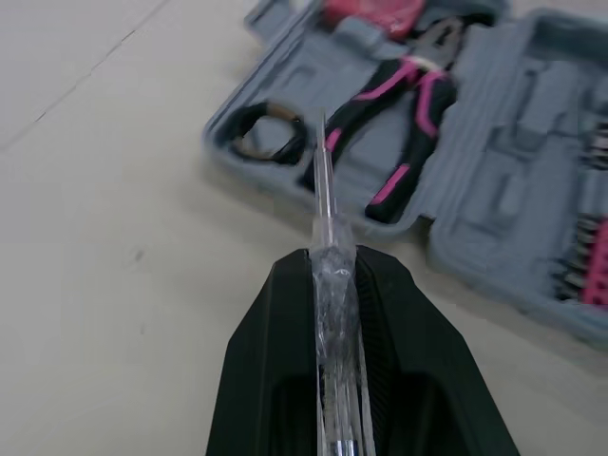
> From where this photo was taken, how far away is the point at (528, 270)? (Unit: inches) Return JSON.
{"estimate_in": 6.5}
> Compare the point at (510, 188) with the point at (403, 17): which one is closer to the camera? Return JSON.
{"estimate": "point at (510, 188)"}
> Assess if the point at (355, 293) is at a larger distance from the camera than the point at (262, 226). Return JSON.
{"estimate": false}
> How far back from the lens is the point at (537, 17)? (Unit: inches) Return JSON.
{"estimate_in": 9.3}
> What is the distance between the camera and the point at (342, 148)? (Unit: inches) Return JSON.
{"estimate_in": 7.9}
